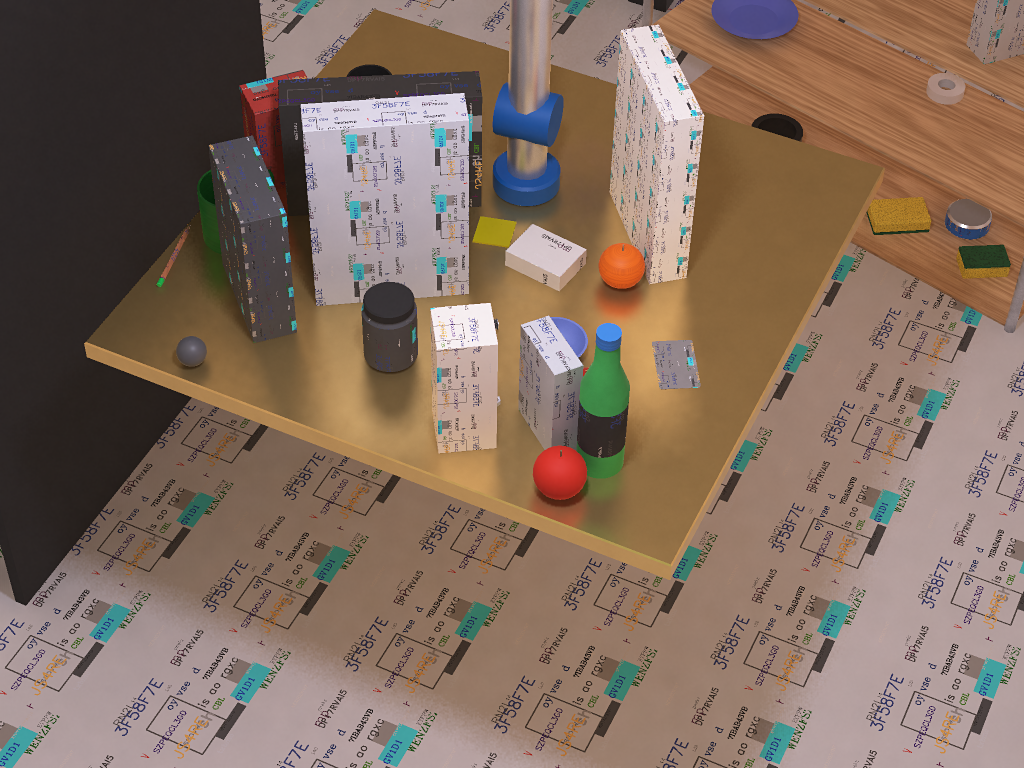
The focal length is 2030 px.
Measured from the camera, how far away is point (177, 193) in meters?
3.251

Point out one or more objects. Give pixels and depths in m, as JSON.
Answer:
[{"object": "box", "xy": [545, 257], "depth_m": 2.759}]

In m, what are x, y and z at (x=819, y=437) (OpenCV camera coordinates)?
(0.532, 0.092, 3.515)

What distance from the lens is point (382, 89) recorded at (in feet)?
8.947

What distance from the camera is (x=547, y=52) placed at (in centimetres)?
270.6

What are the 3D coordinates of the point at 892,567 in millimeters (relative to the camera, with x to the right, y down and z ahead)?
(622, 300, 3325)

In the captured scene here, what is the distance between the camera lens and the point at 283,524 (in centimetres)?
336.5

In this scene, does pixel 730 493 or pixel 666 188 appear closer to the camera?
pixel 666 188

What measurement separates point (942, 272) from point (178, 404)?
1427mm

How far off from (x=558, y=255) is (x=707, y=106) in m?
1.438

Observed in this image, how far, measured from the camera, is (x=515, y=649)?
3203mm

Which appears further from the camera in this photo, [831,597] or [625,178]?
[831,597]

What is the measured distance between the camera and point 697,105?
257.8 cm

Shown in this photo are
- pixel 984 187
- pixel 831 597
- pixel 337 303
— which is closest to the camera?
pixel 337 303

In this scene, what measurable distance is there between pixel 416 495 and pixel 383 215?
2.908 ft

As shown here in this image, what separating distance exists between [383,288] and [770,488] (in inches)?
42.05

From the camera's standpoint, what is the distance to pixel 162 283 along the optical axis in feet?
9.012

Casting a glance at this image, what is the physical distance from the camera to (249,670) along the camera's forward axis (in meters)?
3.168
